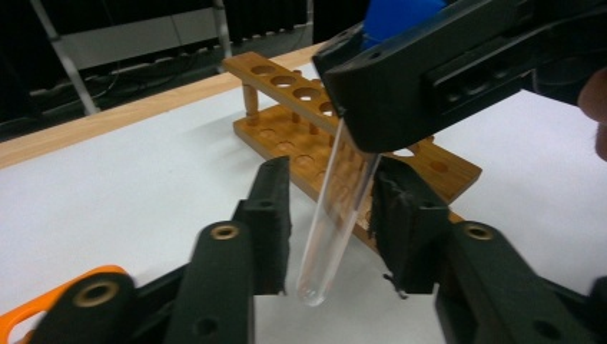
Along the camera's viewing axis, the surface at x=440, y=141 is 34.2 cm out.
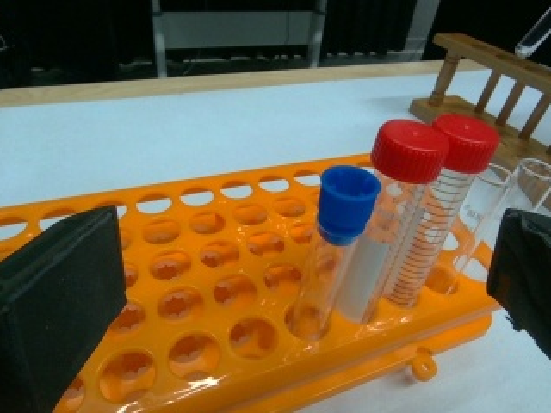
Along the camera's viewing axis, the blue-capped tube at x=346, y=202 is 9.7 cm out.
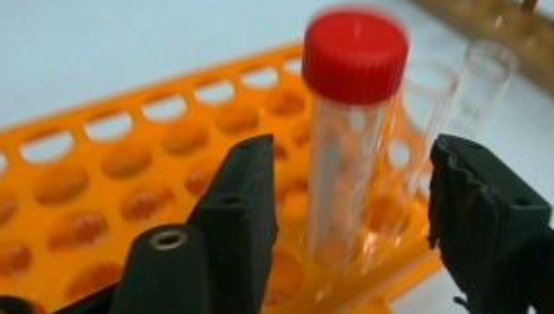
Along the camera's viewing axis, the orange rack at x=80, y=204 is 14.6 cm out.
